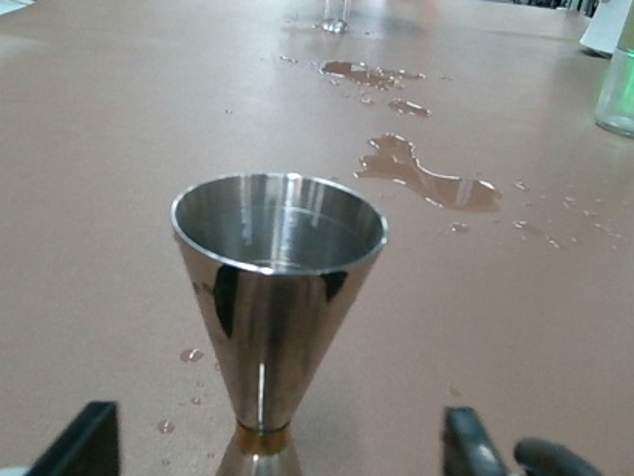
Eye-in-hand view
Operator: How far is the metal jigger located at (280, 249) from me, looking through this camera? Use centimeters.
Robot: 15.2
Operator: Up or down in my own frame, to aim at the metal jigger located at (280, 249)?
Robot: up
